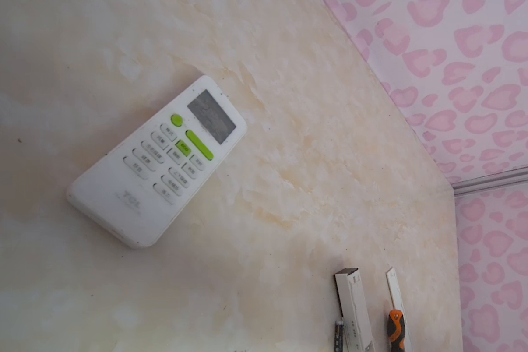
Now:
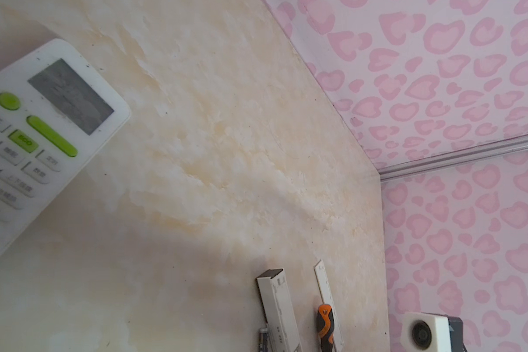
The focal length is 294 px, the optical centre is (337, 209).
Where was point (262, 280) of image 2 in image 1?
[339, 276]
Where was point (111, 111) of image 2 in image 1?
[234, 127]
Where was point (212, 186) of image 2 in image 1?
[301, 190]
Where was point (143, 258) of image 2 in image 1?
[250, 243]
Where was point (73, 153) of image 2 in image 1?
[210, 157]
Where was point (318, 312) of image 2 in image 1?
[390, 316]
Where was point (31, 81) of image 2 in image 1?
[189, 106]
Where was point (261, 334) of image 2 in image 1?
[337, 326]
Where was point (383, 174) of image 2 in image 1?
[457, 189]
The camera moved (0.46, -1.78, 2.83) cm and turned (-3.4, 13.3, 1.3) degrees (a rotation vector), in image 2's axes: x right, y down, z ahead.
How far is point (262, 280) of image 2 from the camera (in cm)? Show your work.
In image 1: (339, 276)
Lens distortion: small
Corrected for the turn = (339, 276) rotated by (3.4, -13.3, -1.3) degrees = (271, 260)
Disparity in y = 260 − 280 = -20 px
Pixels from centre = 260 − 209 = 51 px
Depth = (focal length × move down − pixels from centre × move ahead) ÷ disparity = (294 × (-1.78) − 51 × 2.83) ÷ (-20) = (-523.32 − 144.33) ÷ (-20) = -667.65 ÷ (-20) = 33.4 cm
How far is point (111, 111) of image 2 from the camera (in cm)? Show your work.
In image 1: (234, 127)
Lens distortion: small, but non-square pixels can throw off triangulation
Depth ≈ 20.4 cm
